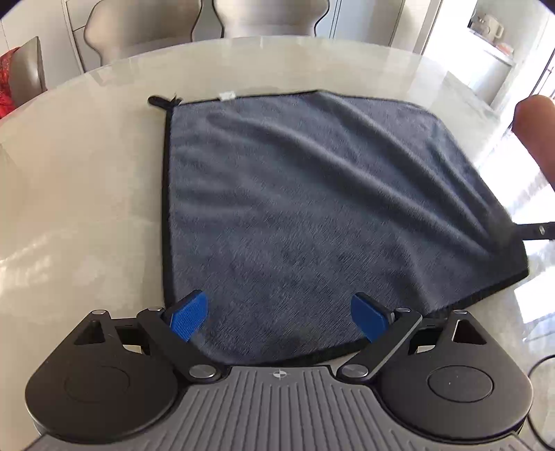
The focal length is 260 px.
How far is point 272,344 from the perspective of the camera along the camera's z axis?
5.95 inches

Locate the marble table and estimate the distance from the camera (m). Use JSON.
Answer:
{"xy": [86, 194], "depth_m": 0.196}

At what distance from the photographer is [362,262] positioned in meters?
0.186

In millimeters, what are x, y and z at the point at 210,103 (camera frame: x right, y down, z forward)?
(-83, -145, 267)

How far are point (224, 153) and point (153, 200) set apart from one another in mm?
77

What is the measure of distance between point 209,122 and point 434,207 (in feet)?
0.793

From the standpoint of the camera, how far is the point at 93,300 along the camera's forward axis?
150mm

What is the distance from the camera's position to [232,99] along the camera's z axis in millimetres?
274

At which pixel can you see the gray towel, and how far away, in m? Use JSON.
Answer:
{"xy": [312, 215], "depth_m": 0.201}

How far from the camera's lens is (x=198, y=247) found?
18.0 centimetres

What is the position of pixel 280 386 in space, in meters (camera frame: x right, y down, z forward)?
(0.000, 0.037, 0.054)

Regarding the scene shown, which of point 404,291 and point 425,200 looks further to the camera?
point 425,200

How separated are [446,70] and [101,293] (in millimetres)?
804

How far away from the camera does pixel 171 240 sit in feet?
0.595

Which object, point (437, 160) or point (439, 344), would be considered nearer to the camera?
point (439, 344)

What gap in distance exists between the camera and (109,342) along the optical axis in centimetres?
6.3

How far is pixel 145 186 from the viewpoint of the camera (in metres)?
0.205

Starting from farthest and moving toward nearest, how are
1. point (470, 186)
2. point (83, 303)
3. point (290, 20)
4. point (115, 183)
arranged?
point (290, 20) > point (470, 186) > point (115, 183) > point (83, 303)

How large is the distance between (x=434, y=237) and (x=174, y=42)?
102.0 centimetres
